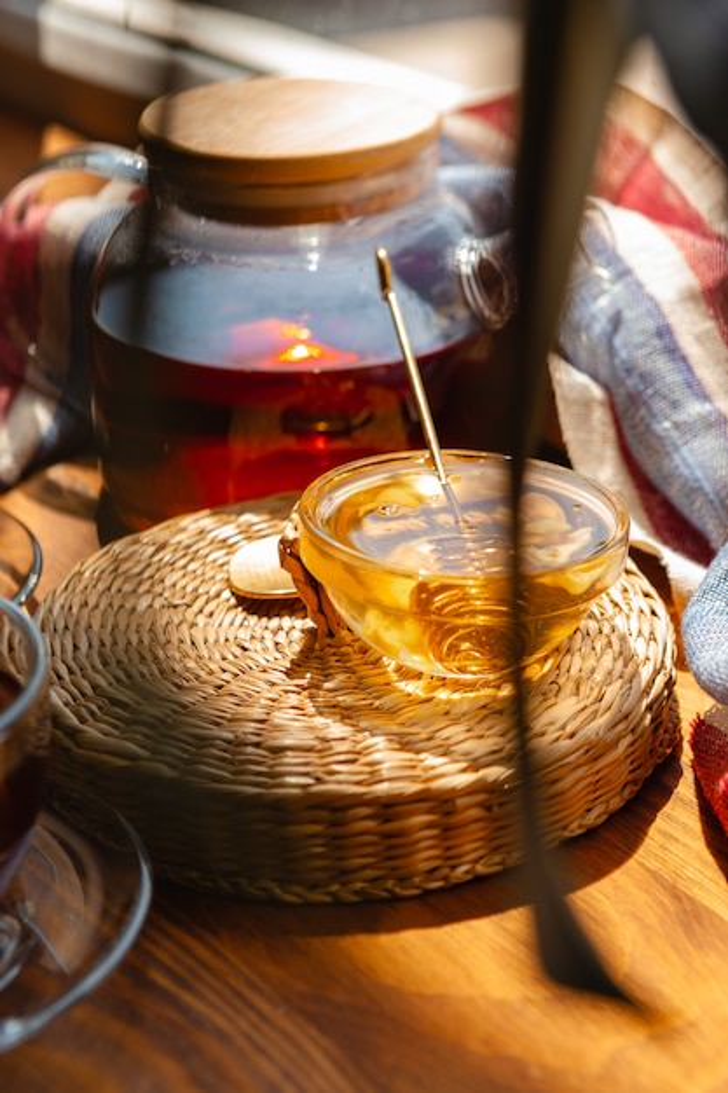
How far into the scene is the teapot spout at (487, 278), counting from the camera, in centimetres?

70.3 cm

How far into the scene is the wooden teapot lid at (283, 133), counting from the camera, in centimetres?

67.2 cm

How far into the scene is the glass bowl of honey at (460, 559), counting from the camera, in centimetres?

59.6 cm

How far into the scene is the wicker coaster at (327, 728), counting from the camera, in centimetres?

58.0 cm

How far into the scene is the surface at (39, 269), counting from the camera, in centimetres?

85.2 cm

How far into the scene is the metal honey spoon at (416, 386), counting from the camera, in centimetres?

63.8 cm

